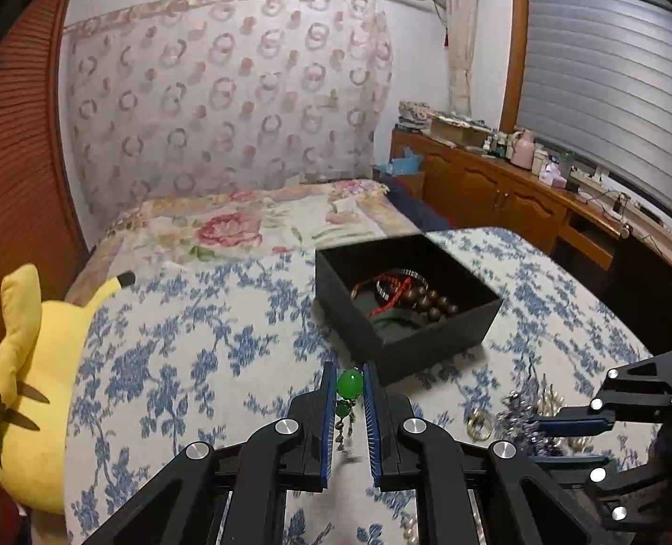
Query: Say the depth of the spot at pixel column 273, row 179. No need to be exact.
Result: approximately 204 centimeters
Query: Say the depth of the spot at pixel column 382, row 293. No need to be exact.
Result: approximately 30 centimeters
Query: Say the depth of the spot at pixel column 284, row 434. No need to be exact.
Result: approximately 7 centimeters
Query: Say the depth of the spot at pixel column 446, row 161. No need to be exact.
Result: approximately 170 centimeters
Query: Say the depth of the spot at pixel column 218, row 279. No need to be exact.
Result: approximately 32 centimeters
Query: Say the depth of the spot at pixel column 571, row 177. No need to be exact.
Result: approximately 123 centimeters
